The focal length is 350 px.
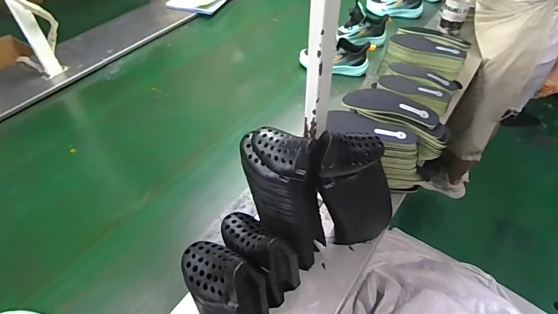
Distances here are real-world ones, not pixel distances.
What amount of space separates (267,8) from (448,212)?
1.131 meters

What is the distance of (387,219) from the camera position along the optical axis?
0.712m

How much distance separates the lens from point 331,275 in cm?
64.1

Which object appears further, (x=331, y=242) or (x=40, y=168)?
(x=40, y=168)

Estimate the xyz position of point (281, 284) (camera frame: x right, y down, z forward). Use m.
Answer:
(0.004, 0.209, 0.574)

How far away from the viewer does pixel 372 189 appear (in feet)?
2.076

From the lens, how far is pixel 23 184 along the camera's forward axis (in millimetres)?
817

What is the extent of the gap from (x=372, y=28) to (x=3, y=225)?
1.162 m

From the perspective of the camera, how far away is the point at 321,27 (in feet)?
1.386

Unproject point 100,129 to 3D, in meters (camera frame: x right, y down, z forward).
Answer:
(-0.482, -0.074, 0.945)

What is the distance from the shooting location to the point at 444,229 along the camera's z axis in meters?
1.507

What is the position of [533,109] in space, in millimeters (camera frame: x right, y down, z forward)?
(1443, -270, 1996)

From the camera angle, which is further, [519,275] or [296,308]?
[519,275]

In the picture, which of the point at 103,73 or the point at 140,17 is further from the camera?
the point at 140,17

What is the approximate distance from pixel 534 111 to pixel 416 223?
3.696 feet

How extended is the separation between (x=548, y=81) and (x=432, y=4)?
670mm

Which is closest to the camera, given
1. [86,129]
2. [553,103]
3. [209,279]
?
[209,279]

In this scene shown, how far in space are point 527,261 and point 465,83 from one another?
788mm

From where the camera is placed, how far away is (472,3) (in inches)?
47.09

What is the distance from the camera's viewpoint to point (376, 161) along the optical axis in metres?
0.586

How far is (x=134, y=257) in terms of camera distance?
700mm

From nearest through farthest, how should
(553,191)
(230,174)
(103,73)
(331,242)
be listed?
(331,242) → (230,174) → (103,73) → (553,191)

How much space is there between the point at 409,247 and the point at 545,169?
3.890 ft
